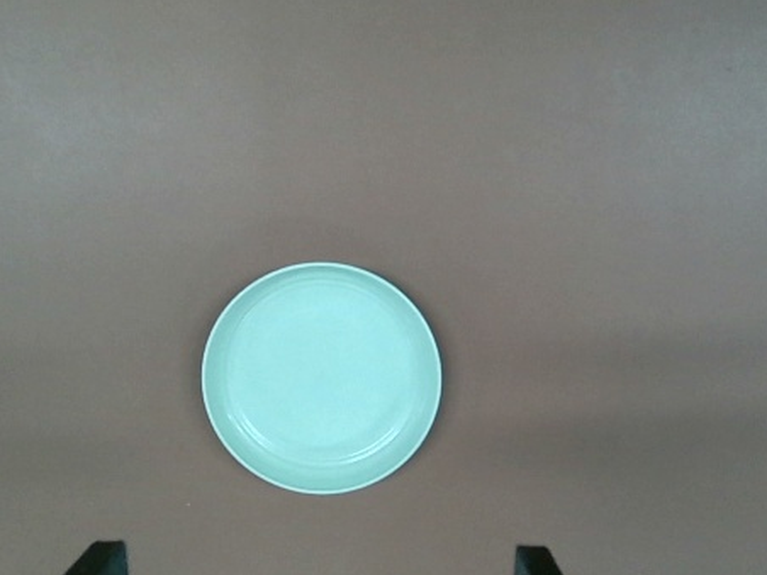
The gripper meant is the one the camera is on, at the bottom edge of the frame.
What side-to-side motion aligns the claw with the plate at x=323, y=365?
Answer:
Left 2.6 centimeters
gripper pushed 60 centimeters where it points... still short of the plate at x=323, y=365? Return a boolean.
Answer:
False
